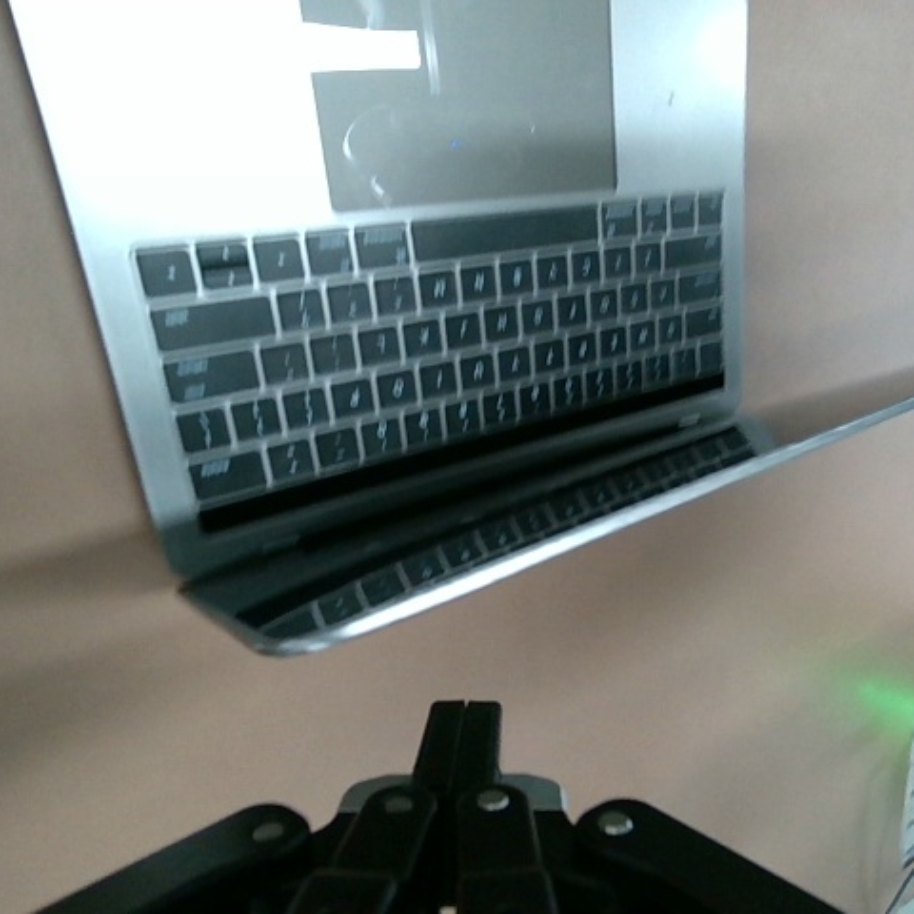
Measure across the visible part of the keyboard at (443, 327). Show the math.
Physical size: about 10.3 cm
Edge pixels: (427, 219), (464, 458)
Apparent size = sqrt((464 - 427)^2 + (458 - 219)^2) = 242 px
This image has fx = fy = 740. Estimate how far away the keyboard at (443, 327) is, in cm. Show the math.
Distance = focal length * physical size / apparent size = 740 * 10.3 / 242 = 31.5 cm
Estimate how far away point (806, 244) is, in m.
0.42
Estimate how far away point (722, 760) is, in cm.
51.4
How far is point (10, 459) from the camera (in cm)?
24.2
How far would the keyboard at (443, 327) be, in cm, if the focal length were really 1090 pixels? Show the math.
Distance = focal length * physical size / apparent size = 1090 * 10.3 / 242 = 46.4 cm
